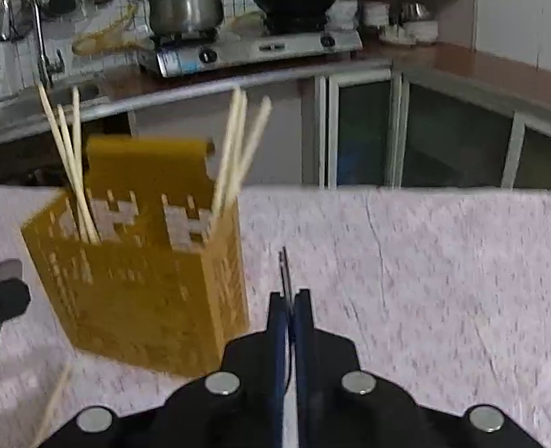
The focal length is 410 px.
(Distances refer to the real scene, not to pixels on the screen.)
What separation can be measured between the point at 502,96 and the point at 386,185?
67.9 centimetres

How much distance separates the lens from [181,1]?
1.106m

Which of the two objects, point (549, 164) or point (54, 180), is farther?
point (54, 180)

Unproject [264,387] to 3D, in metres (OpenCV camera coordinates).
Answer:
(-0.003, 0.037, 0.088)

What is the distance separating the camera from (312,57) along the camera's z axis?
1301mm

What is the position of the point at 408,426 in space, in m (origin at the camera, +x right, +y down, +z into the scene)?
(0.025, 0.038, 0.068)

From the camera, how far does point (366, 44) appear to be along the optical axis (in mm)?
1584

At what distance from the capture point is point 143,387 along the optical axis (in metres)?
0.306

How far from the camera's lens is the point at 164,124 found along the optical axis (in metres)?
1.126

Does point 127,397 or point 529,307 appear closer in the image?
point 127,397

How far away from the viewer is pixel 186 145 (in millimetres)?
299

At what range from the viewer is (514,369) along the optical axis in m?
0.291

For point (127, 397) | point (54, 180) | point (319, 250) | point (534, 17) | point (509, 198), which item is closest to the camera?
point (127, 397)

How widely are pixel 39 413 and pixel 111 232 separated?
174 millimetres

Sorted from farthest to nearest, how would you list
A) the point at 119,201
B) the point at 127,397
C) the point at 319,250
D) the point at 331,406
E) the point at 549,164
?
the point at 549,164, the point at 319,250, the point at 119,201, the point at 127,397, the point at 331,406

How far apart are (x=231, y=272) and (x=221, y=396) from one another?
22.8 cm

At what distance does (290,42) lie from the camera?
123.3 cm

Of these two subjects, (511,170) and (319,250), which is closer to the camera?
(319,250)

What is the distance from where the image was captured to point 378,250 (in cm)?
44.6

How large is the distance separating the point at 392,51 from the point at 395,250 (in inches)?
50.32

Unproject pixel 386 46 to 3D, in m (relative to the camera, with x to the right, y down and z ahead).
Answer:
(0.472, -0.749, 1.591)

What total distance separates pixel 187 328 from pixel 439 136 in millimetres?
1302

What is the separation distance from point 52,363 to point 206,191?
213 millimetres
